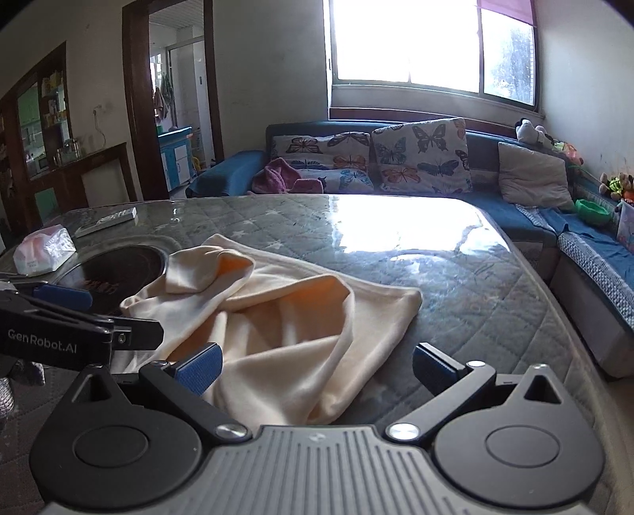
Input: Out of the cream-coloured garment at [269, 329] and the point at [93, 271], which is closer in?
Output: cream-coloured garment at [269, 329]
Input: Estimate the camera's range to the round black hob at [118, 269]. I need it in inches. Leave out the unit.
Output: 14.7
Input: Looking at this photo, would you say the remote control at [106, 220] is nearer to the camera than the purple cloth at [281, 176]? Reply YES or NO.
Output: YES
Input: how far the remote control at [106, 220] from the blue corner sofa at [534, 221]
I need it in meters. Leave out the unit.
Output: 1.807
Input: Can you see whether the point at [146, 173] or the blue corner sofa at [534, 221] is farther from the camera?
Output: point at [146, 173]
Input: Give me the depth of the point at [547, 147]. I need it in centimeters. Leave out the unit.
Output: 152.5
